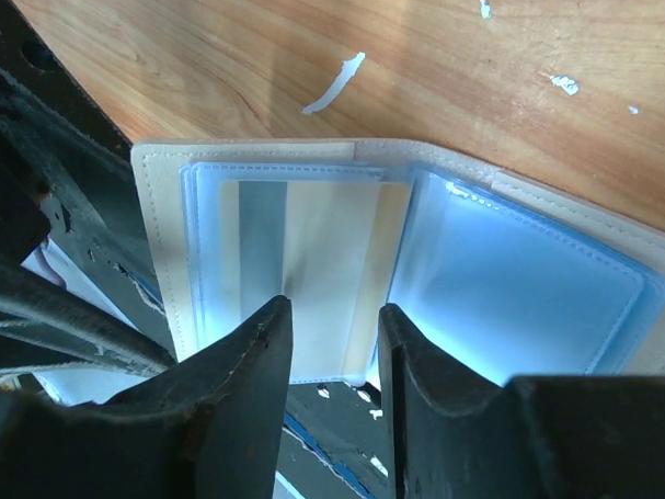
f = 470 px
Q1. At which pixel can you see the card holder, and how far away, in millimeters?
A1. x=539, y=264, 122 millimetres

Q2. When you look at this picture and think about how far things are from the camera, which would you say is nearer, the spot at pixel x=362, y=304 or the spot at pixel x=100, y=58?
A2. The spot at pixel x=362, y=304 is closest.

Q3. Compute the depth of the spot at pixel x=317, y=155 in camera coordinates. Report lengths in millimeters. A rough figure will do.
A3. Depth: 126 millimetres.

